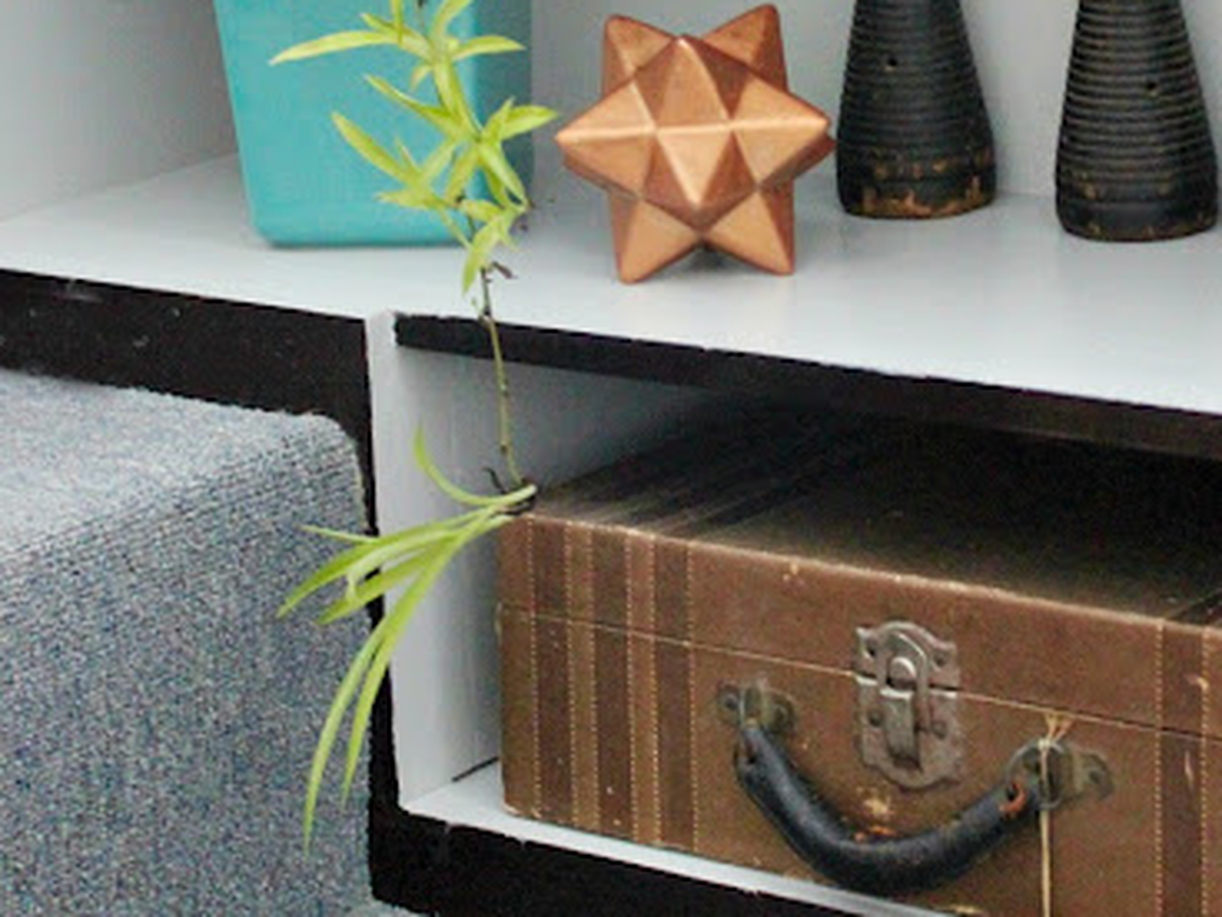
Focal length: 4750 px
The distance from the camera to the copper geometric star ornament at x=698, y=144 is 1.650 m.
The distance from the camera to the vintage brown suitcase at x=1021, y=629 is 1.546 m.
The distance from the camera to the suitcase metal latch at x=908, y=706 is 1.575 m.
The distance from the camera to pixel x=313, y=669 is 1.679 m.
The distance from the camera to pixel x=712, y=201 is 1.654 m.
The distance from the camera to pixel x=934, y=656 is 1.565 m.
